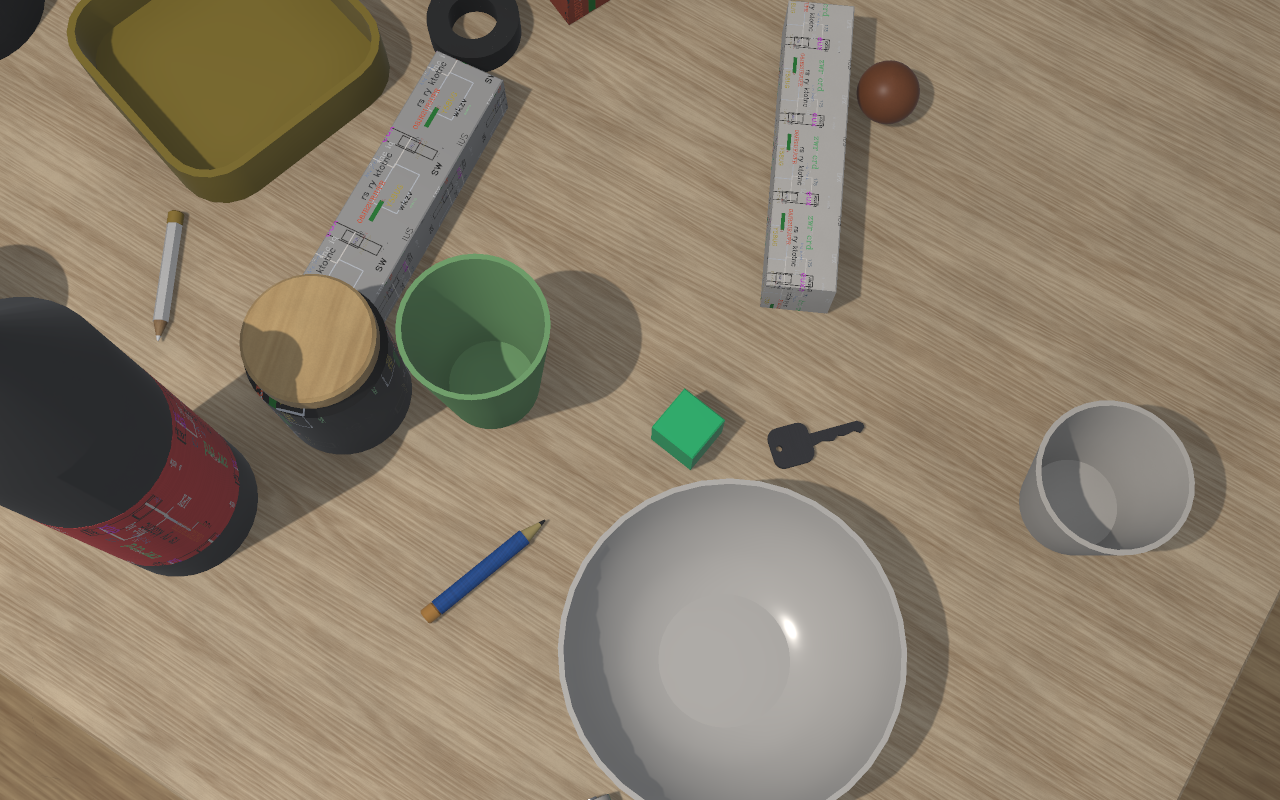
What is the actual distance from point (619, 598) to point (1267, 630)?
121.9 cm

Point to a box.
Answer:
[808,158]

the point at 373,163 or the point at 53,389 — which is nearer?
the point at 53,389

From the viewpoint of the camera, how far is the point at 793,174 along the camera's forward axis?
811 mm

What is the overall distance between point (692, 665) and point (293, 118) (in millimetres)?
412

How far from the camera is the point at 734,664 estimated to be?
2.509 ft

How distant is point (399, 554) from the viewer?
785 mm

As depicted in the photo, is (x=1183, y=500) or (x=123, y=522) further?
(x=1183, y=500)

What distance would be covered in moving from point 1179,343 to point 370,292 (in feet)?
1.63

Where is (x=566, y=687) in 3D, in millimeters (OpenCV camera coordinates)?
(-39, 151, 699)

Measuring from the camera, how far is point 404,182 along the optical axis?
811 mm

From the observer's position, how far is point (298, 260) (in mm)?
835

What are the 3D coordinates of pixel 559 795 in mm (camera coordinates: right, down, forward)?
(-45, 222, 748)

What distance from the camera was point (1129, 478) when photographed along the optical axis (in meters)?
0.78

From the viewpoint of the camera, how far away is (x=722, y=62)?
87.7cm

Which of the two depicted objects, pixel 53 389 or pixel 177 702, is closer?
pixel 53 389

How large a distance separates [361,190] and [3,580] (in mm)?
311

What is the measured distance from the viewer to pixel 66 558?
0.78m
